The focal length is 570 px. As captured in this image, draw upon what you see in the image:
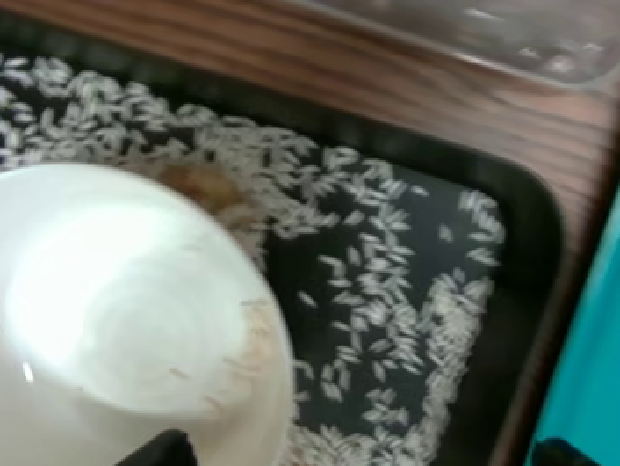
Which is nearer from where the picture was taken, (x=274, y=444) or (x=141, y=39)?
(x=274, y=444)

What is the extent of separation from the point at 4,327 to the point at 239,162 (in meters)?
0.10

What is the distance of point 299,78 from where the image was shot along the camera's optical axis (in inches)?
8.06

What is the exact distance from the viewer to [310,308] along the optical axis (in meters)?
0.21

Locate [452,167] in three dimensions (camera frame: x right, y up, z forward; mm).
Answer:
(51, 23, 199)

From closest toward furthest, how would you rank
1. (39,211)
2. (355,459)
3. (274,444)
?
(274,444) → (39,211) → (355,459)

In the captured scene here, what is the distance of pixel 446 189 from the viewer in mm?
199

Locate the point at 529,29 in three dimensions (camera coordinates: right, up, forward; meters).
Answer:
(0.073, 0.068, 0.185)

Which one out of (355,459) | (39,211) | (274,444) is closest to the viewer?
(274,444)

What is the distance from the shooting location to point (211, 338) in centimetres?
20.8

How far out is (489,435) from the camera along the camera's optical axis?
207mm

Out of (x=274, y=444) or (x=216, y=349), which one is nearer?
(x=274, y=444)

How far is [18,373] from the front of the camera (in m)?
0.21

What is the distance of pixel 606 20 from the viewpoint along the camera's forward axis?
0.18 metres

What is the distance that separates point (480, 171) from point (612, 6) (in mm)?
68

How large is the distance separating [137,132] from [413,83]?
0.10 meters

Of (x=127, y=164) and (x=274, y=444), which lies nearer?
(x=274, y=444)

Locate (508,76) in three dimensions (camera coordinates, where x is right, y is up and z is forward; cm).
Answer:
(6.9, 5.4, 19.5)

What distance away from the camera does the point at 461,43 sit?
19.1 cm

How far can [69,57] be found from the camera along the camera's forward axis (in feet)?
0.70

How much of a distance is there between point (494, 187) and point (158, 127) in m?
0.12

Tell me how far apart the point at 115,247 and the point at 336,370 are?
0.09 m

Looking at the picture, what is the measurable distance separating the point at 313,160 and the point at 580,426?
5.50 inches
